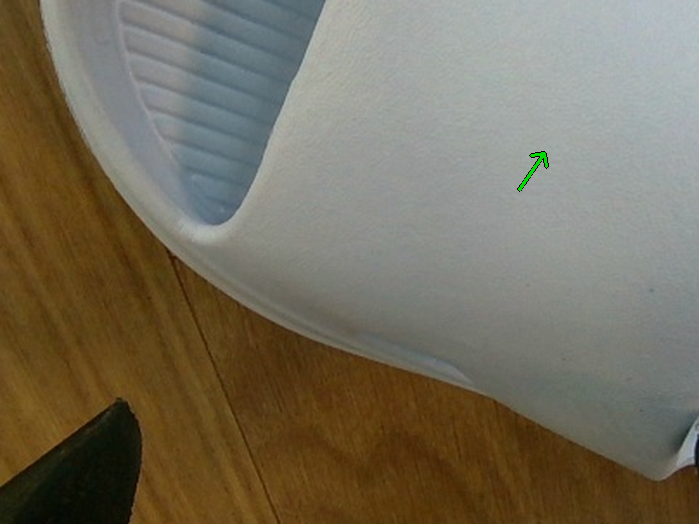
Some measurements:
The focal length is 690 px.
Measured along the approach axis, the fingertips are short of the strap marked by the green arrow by 0.7 cm.
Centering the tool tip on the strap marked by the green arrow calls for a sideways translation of 1.5 cm right.
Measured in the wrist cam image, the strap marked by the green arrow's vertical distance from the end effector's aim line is 4.0 cm up.
